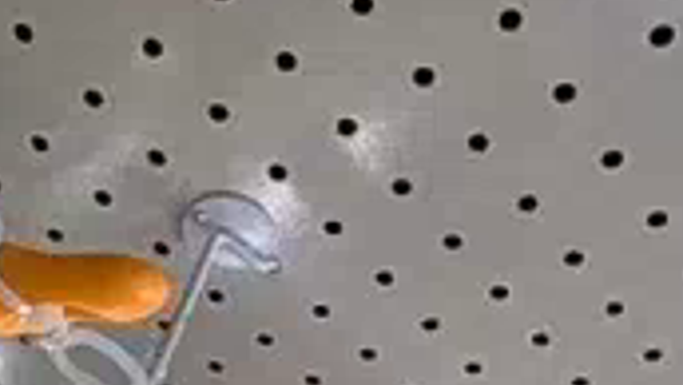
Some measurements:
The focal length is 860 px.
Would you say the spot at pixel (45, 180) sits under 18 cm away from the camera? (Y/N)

N

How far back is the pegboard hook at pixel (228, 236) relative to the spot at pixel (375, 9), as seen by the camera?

4.6 cm

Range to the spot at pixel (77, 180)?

29.6 cm

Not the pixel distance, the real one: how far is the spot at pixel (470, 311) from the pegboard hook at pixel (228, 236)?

9.4 cm

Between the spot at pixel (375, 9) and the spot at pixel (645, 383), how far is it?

18.4 cm

